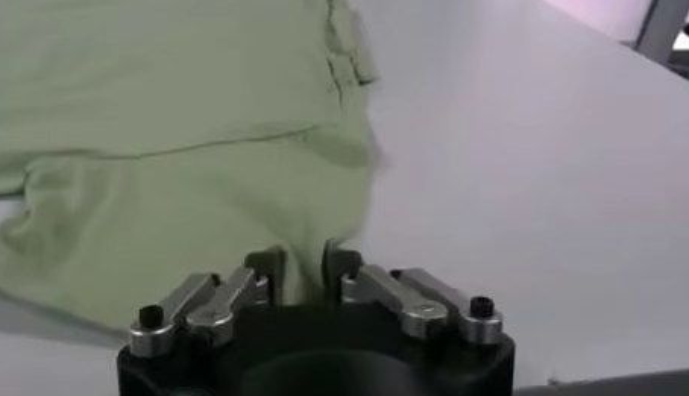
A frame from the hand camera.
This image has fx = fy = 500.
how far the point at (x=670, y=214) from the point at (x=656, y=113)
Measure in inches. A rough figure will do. 5 inches or so.
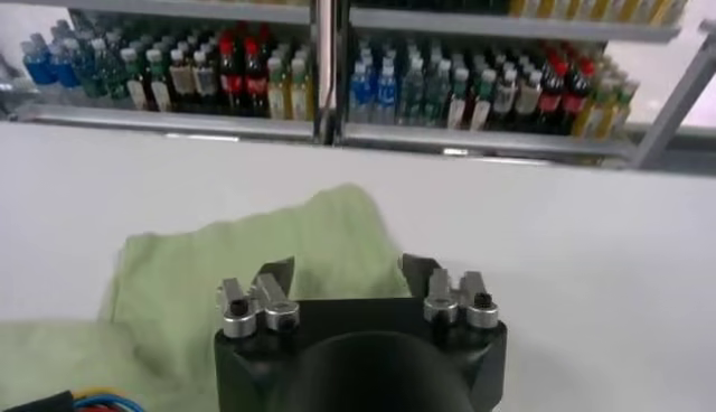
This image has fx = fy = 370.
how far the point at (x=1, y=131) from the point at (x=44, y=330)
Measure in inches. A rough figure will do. 9 inches or so.
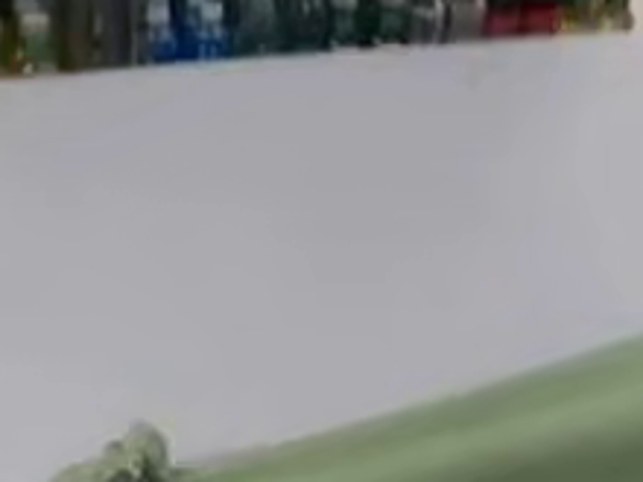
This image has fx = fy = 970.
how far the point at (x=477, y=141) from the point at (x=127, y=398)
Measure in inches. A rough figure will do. 11 inches or so.
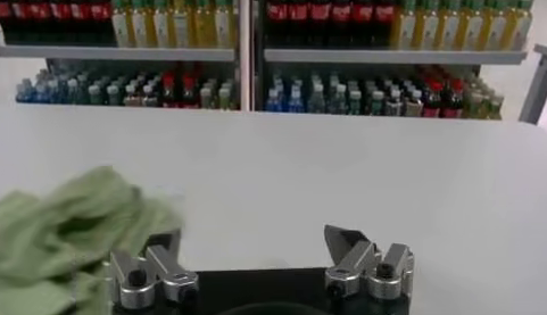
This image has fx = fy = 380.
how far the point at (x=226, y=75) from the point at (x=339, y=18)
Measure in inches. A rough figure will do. 20 inches or so.
